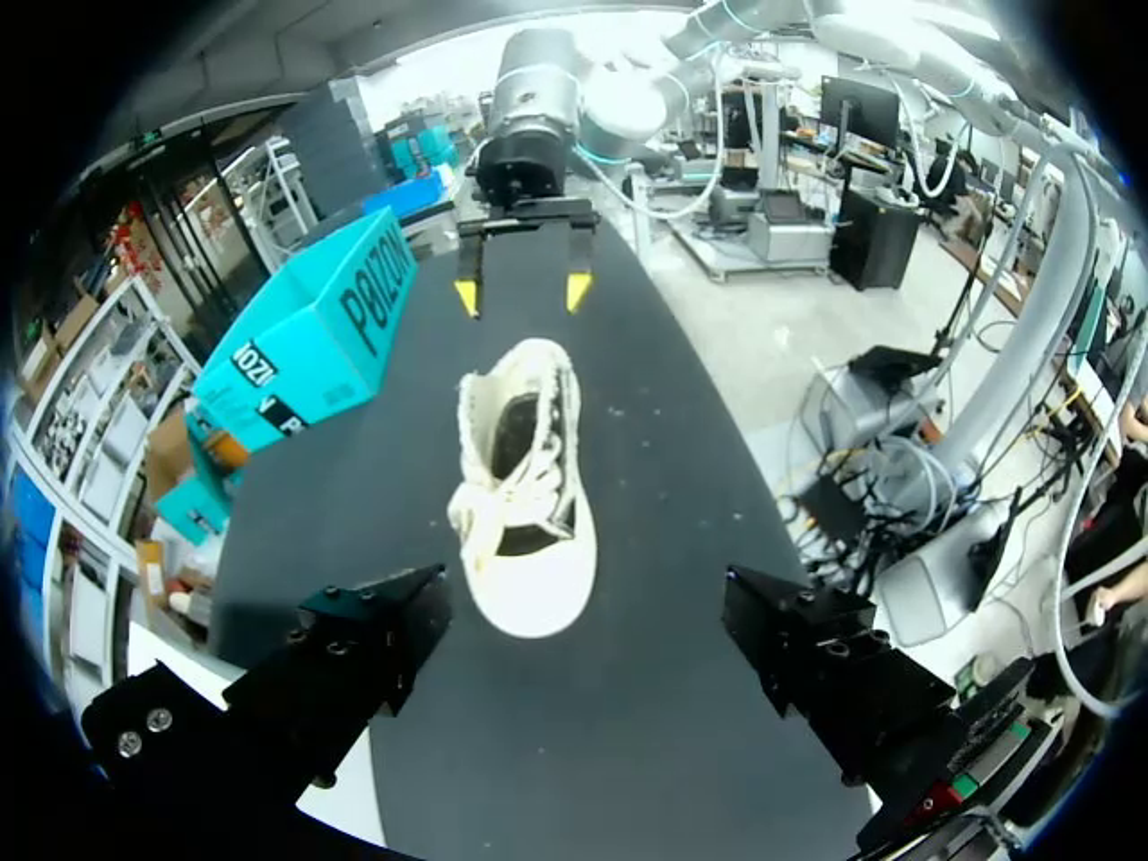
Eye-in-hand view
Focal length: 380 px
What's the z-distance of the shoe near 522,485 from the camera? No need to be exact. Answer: Estimated at 23 centimeters.
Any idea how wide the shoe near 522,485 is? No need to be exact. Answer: It's about 9 centimeters across.
